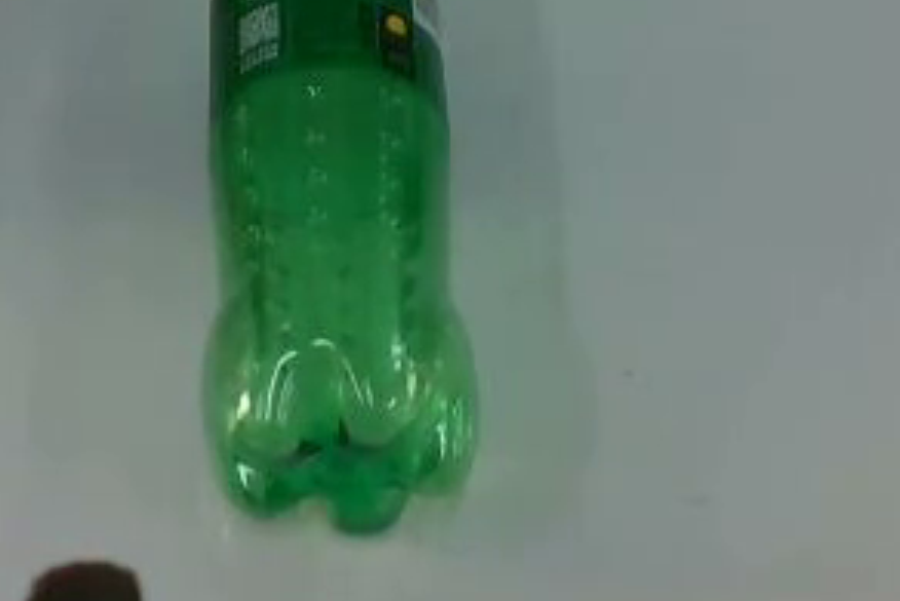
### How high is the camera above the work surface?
roughly 0.388 m

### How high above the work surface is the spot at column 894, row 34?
roughly 0.000 m

